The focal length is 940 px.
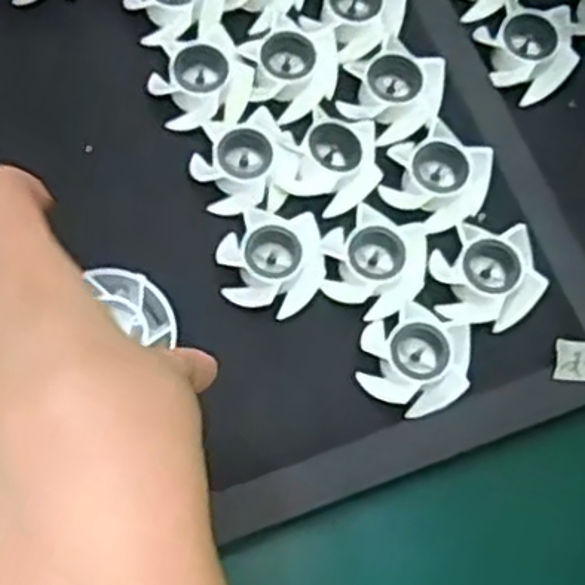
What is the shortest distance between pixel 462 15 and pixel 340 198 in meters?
0.11

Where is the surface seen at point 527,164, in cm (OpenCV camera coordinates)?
(9.5, -5.1, 40.2)

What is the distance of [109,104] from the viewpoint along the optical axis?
0.40 metres

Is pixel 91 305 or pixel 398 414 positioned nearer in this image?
pixel 91 305

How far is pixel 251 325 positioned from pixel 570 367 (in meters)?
0.12

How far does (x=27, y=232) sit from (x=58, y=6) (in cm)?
19.8

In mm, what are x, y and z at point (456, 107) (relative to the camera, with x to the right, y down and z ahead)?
(66, -74, 402)

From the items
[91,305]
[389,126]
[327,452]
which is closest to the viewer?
[91,305]

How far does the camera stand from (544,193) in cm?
39.6

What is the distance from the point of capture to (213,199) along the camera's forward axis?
0.39m

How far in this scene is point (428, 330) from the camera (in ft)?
1.20

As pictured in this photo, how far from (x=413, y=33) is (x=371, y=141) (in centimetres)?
5.7

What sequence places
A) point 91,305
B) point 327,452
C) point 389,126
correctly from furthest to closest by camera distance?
point 389,126 > point 327,452 > point 91,305

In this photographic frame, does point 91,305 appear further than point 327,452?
No

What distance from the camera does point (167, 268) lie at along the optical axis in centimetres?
38.0

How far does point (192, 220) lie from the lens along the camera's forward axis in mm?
387

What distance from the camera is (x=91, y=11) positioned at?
41.6 cm

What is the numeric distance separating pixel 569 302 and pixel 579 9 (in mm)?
138

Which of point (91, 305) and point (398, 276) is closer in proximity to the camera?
point (91, 305)

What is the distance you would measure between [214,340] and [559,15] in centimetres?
20.1

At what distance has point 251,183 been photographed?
1.253 feet

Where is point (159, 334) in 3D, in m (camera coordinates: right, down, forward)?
(-0.048, 0.016, 0.336)

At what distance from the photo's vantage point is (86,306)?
0.23m
